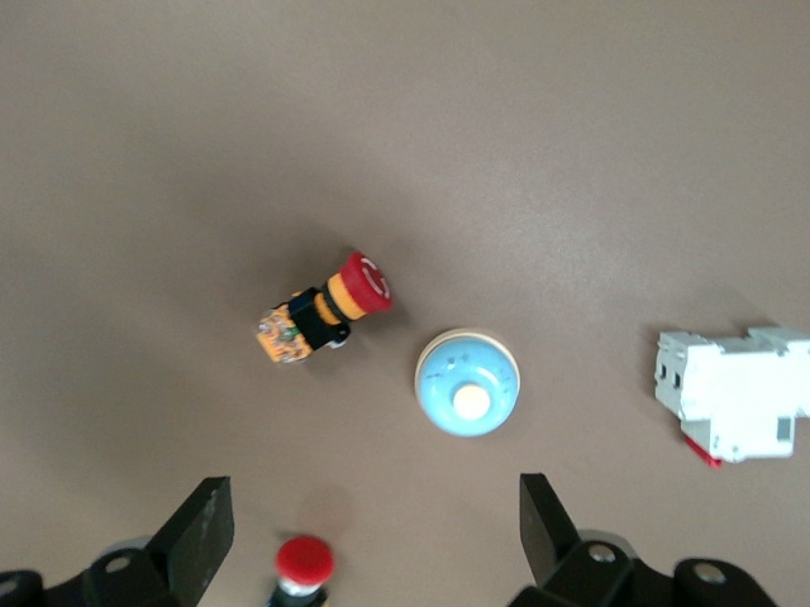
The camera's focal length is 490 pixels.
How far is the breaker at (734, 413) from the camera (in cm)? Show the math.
Physical span ≈ 7.1 cm
Edge pixels: (730, 337), (737, 462)
Span in the image = √((737 − 730)² + (462 − 337)²) = 125 px
Distance from the camera = focal length × physical span / span in the image = 490 × 7.1 / 125 = 27.8 cm
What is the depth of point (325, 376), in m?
0.316
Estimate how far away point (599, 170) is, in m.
0.283
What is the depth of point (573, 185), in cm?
28.5
